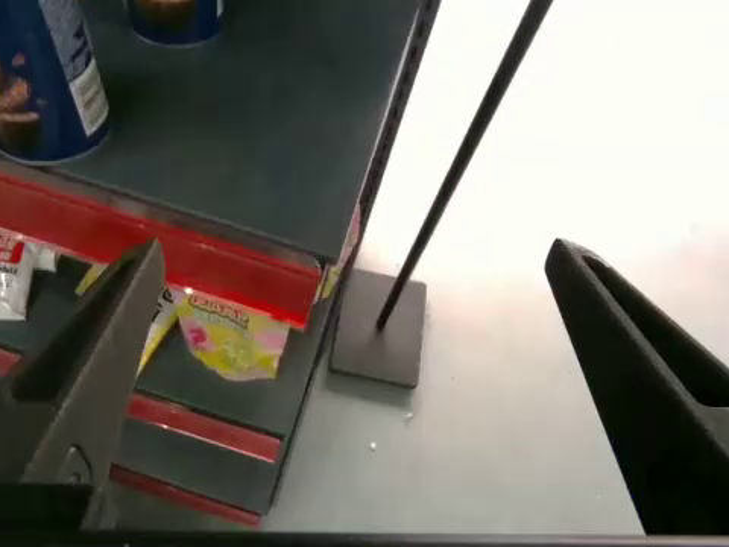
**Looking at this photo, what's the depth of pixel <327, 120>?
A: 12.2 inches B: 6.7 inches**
A: 12.2 inches

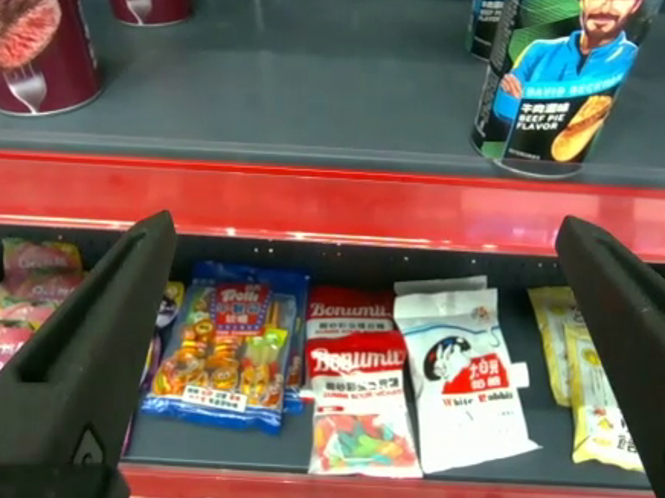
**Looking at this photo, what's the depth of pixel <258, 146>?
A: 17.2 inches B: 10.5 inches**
B: 10.5 inches

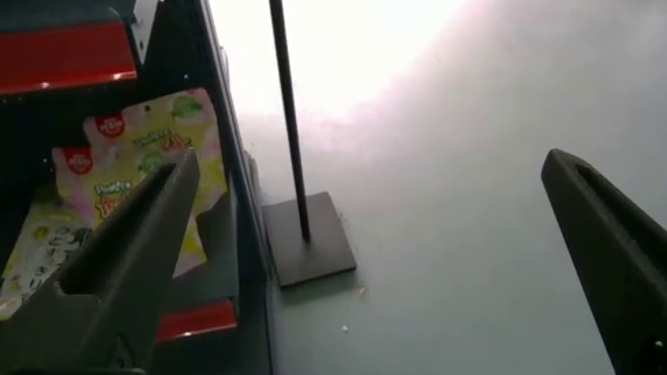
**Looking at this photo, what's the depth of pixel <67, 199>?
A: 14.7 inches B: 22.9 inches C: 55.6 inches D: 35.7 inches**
B: 22.9 inches

